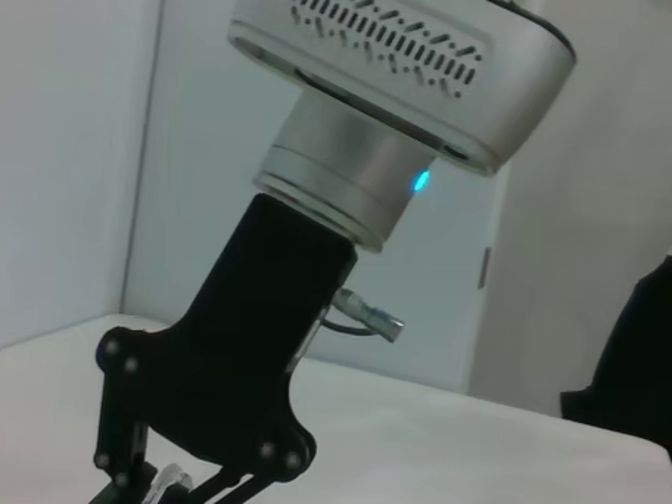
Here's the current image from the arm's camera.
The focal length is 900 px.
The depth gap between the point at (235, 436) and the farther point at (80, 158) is 22.3 inches.
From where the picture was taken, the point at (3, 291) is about 31.5 inches away.
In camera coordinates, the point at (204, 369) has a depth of 12.8 inches.
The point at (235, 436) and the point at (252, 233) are 2.9 inches apart.
